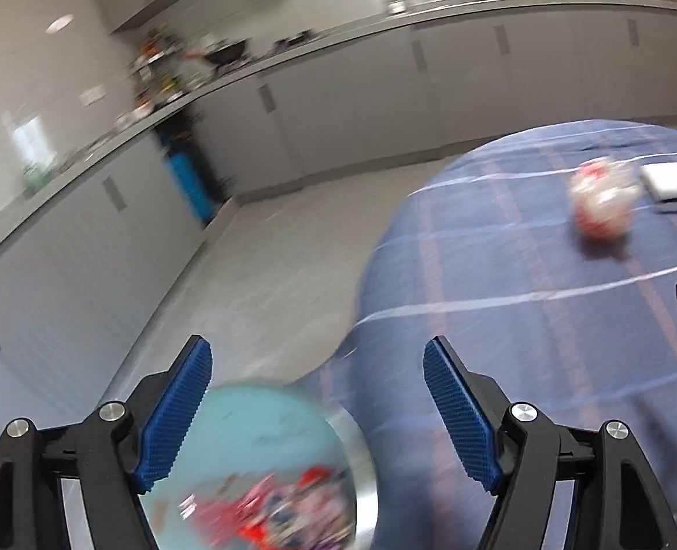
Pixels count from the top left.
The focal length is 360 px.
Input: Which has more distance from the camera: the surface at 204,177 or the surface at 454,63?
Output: surface at 204,177
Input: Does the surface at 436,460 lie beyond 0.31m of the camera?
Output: No.
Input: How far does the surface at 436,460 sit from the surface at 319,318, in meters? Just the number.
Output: 1.03
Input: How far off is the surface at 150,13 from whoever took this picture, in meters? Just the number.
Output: 1.68
